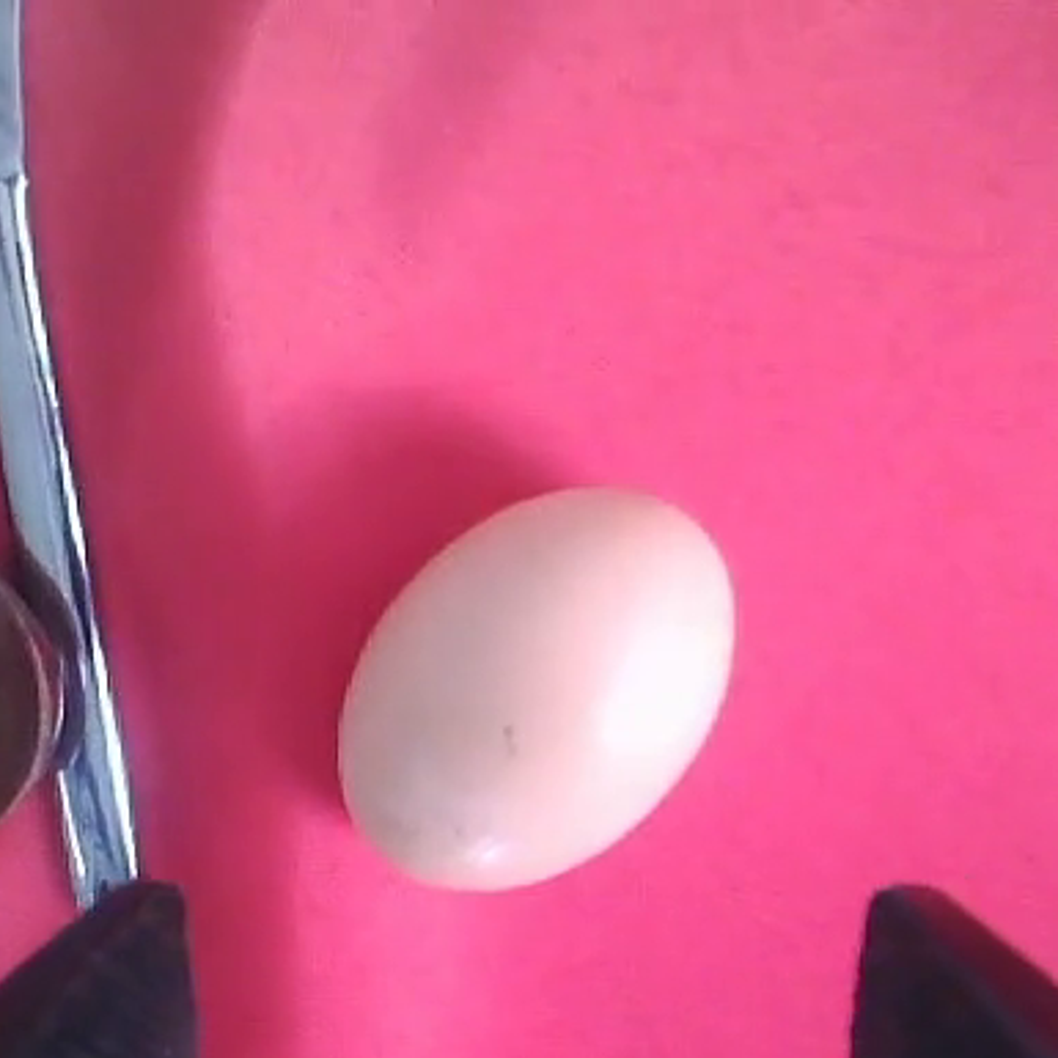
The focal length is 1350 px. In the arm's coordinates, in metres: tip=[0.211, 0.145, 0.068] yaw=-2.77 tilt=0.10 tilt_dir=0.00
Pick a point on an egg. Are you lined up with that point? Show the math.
Egg: at (539, 680)
Going straight down, the gripper lands at: (559, 788)
Error right in the picture: about -0.003 m
Error up in the picture: about 0.013 m
Picture right, in the arm's axes = (cos(yaw), sin(yaw)) = (cos(-2.77), sin(-2.77)) = (-0.932, -0.363)
Picture up, in the arm's axes = (-sin(yaw), cos(yaw)) = (0.363, -0.932)
Move = error right * picture right + error up * picture up = -0.003 * (-0.932, -0.363) + 0.013 * (0.363, -0.932) = (0.008, -0.011) m
Goal = tip + move = (0.211, 0.145) + (0.008, -0.011) = (0.219, 0.134) m
Distance to move = sqrt(0.008^2 + (-0.011)^2) = 0.014 m
Lined up (within 0.02 m)? 0.014 < 0.02, so yes
